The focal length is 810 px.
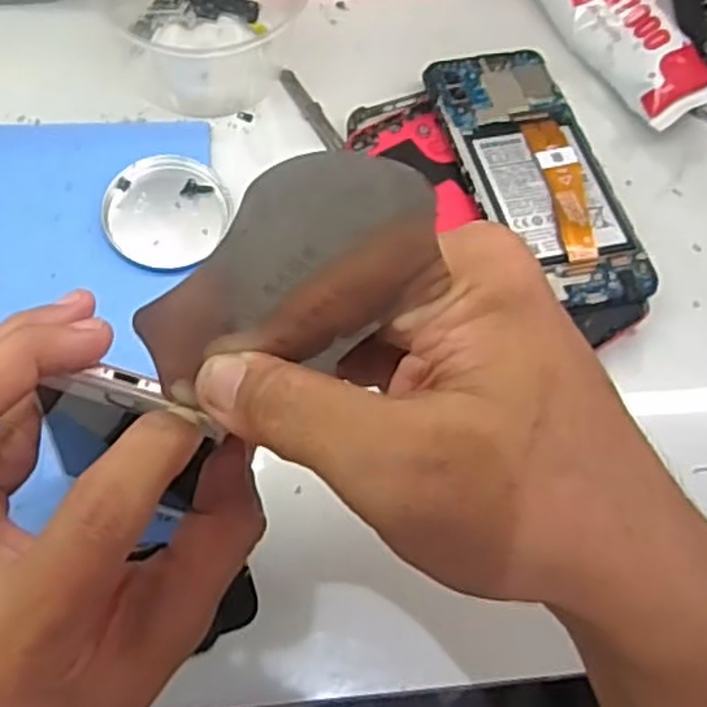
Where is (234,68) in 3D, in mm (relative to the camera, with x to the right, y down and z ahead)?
(-69, -167, 453)

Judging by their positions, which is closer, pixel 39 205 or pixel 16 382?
pixel 16 382

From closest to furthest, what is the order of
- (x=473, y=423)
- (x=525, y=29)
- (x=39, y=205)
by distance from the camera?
(x=473, y=423) < (x=39, y=205) < (x=525, y=29)

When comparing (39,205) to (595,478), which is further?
(39,205)

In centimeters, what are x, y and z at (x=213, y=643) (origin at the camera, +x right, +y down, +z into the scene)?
(-6.0, 12.0, 34.8)

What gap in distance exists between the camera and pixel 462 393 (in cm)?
18.5

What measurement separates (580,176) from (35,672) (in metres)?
0.34

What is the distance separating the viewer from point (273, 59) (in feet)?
1.50

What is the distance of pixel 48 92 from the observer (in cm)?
43.2

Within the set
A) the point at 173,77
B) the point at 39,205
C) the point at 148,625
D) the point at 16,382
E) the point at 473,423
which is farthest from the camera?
the point at 173,77

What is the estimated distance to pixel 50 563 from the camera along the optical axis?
194 millimetres

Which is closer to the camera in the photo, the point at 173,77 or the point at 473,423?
the point at 473,423

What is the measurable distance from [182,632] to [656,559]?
13.3 centimetres

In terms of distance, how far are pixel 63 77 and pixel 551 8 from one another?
29.6 centimetres

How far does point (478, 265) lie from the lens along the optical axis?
0.20 meters

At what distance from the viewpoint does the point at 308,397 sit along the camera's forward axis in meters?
0.20

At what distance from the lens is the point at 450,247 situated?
0.657 feet

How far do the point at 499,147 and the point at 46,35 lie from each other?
267mm

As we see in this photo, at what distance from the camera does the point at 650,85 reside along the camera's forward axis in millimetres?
460

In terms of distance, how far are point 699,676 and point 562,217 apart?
251 millimetres

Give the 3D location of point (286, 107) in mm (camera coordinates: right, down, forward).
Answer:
(-38, -142, 449)

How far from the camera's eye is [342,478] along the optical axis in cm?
18.2

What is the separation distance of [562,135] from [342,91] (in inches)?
4.86
